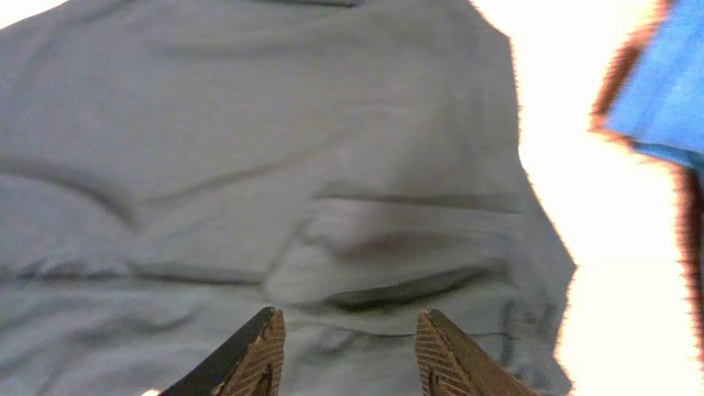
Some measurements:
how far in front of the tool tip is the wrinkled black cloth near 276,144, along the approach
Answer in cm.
It's 19.8 cm.

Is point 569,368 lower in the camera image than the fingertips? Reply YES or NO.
YES.

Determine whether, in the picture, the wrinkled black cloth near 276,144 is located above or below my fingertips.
In the picture, the wrinkled black cloth near 276,144 is above the fingertips.

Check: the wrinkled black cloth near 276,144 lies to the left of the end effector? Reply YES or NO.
YES

